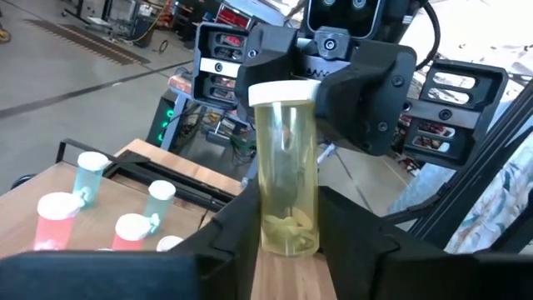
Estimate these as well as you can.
(1) In this image, is the yellow bottle narrower than 0.3 inches?
Solution: No
